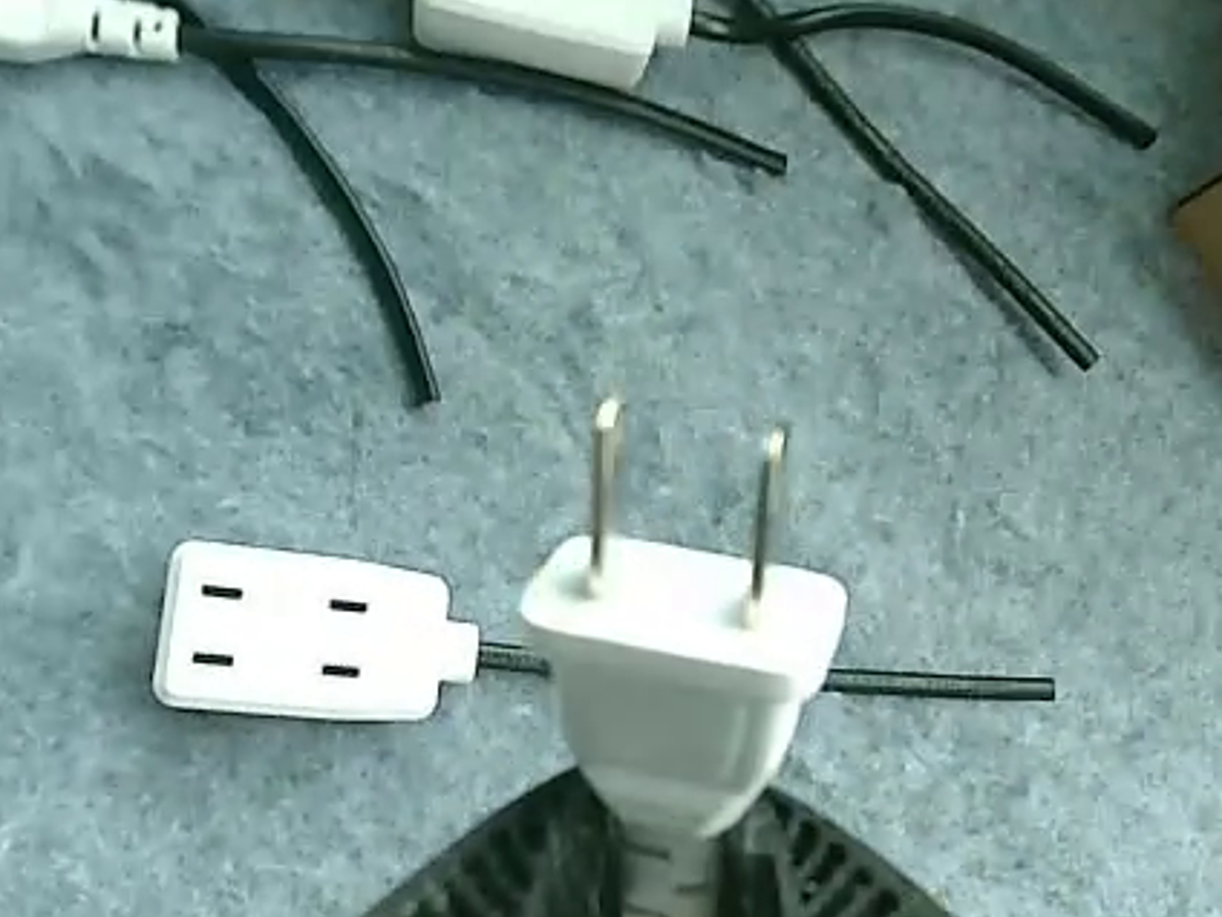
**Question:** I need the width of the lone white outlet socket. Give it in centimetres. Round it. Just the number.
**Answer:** 3

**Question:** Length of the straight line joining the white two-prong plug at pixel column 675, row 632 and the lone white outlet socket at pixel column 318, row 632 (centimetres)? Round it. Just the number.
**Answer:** 16

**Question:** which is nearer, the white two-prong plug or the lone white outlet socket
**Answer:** white two-prong plug

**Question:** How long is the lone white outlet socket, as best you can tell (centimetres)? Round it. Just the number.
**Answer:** 6

